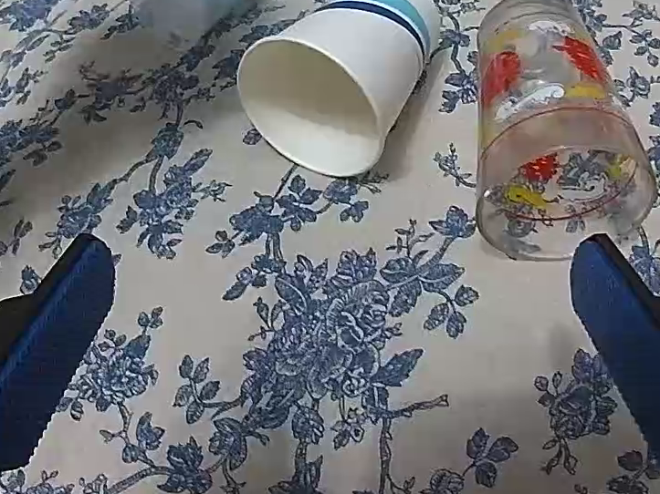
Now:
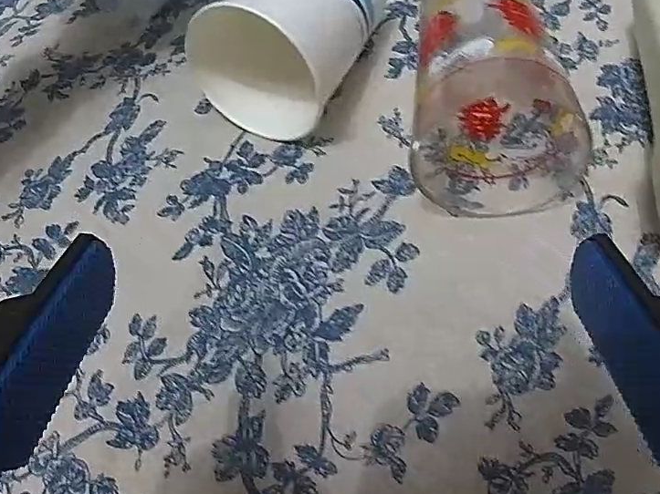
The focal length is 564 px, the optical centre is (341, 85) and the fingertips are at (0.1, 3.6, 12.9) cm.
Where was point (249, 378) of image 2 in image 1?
[306, 423]
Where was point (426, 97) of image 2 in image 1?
[492, 142]
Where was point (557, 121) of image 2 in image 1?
[616, 164]
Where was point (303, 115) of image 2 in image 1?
[360, 151]
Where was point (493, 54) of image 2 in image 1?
[564, 103]
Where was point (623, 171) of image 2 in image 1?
out of view
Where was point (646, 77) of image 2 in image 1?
out of view
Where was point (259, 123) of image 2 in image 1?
[312, 157]
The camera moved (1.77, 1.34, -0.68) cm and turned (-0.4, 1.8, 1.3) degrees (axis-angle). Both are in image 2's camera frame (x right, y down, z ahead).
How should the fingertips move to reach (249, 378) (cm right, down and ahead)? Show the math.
Same point in image 1: (306, 423)
Lens distortion: too large to triangulate
Depth by eye ≈ 17.7 cm
Right of the camera ≈ -3.2 cm
Down from the camera ≈ 10.3 cm
From the fingertips = (right, down, depth) − fingertips = (-3.2, 10.3, 17.7) − (0.1, 3.6, 12.9) = (-3.3, 6.7, 4.8) cm
Between the fingers? no
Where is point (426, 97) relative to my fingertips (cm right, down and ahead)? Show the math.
Same point in image 1: (492, 142)
Lens distortion: too large to triangulate
Depth by eye ≈ 19.8 cm
Right of the camera = (x − centre x) × depth / focal length = (426 − 341) × 19.8 / 564 = 3.0 cm
Down from the camera = (y − centre y) × depth / focal length = (97 − 85) × 19.8 / 564 = 0.4 cm
From the fingertips = (right, down, depth) − fingertips = (3.0, 0.4, 19.8) − (0.1, 3.6, 12.9) = (2.9, -3.2, 6.9) cm
Between the fingers? no
